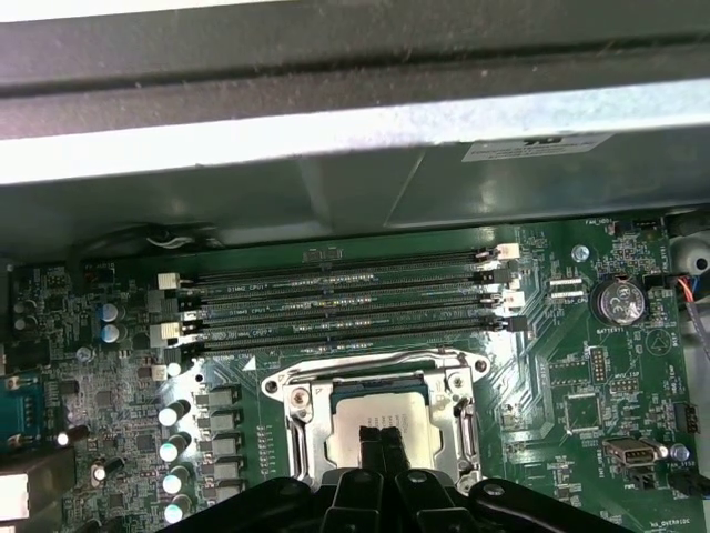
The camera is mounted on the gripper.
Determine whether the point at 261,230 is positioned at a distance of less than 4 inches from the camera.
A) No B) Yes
A
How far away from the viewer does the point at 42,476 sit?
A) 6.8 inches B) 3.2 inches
A
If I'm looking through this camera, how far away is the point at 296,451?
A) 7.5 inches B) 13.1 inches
A
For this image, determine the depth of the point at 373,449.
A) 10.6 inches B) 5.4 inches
B
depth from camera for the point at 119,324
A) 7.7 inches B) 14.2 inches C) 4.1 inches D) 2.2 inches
A
